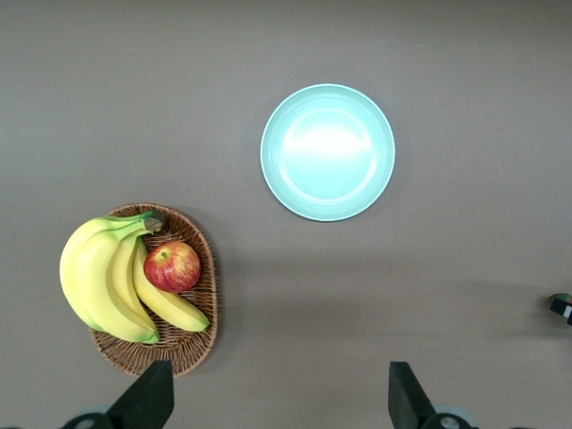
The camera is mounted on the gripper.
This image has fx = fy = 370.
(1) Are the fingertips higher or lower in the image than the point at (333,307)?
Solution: Lower
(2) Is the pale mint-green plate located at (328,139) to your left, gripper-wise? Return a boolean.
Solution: False
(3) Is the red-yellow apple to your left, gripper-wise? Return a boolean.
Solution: True
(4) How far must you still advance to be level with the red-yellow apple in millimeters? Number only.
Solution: 344
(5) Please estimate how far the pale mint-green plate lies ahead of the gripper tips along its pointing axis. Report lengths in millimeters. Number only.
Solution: 401
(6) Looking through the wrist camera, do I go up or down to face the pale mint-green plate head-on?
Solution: up
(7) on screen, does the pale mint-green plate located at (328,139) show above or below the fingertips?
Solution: Above
